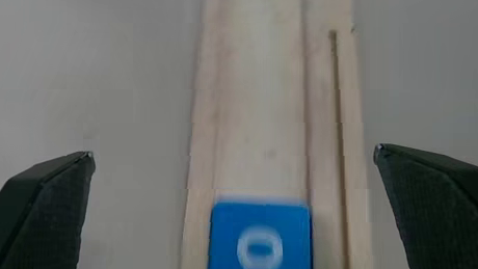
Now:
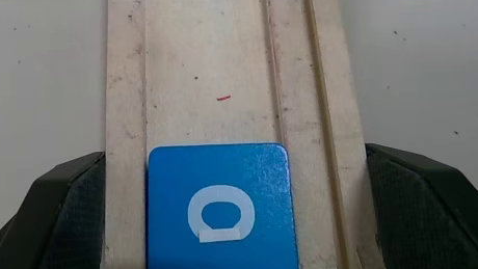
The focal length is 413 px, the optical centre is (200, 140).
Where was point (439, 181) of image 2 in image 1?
on the gripper
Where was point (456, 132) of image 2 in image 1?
out of view
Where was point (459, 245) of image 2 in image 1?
on the gripper
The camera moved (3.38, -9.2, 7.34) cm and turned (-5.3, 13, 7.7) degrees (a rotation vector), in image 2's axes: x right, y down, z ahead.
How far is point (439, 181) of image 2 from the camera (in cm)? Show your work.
Same point in image 1: it moves with the camera, so can't triangulate
Estimated depth ≈ 7.4 cm
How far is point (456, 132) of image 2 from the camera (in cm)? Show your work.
Same point in image 1: out of view, so can't triangulate
Estimated depth ≈ 10.2 cm
